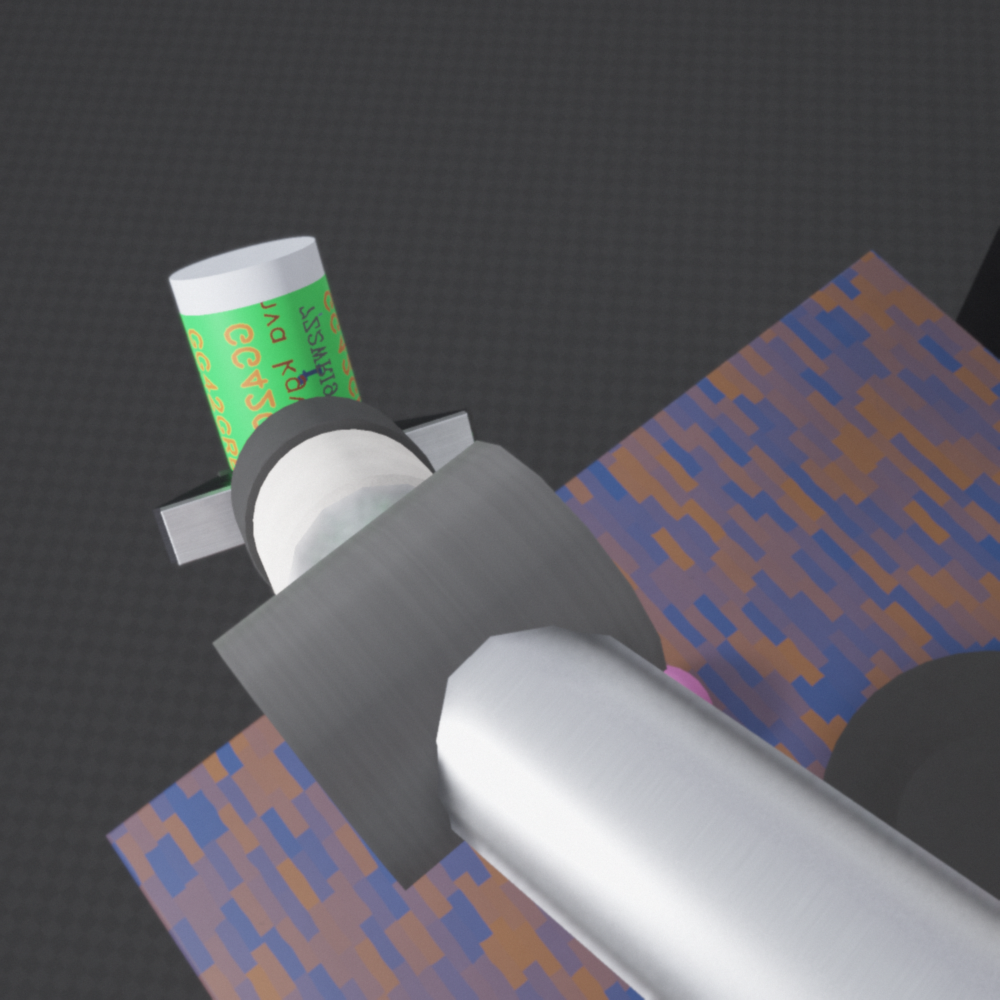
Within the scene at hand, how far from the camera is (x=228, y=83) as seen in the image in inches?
74.74

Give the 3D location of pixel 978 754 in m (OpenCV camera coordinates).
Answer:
(0.299, 0.159, 0.826)

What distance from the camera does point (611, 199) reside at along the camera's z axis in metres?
1.77

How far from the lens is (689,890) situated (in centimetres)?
28.5

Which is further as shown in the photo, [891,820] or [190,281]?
[891,820]

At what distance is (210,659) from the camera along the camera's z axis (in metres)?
1.54

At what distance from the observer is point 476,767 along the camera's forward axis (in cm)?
32.1

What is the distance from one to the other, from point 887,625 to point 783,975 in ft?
2.07

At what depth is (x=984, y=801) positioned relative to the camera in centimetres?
81.5

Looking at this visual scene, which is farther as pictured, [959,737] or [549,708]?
[959,737]

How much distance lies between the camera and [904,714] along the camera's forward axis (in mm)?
830

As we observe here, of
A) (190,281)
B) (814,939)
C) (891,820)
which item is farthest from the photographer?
(891,820)

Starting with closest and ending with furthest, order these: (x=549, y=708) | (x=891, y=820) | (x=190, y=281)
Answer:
(x=549, y=708), (x=190, y=281), (x=891, y=820)

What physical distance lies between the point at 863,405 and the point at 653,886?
700 millimetres

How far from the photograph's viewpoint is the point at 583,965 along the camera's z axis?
2.609ft

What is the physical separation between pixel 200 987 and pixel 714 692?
2.639 feet

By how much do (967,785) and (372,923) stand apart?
37.8 cm

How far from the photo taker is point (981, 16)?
185.4 centimetres

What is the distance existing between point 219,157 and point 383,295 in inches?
13.28

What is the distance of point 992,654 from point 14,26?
173.6 centimetres

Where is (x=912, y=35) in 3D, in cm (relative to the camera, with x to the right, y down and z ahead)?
(57.8, -65.0, 184.9)

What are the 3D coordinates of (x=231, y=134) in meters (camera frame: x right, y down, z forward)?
(-0.378, -0.515, 1.860)

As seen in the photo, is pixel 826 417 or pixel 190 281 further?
pixel 826 417
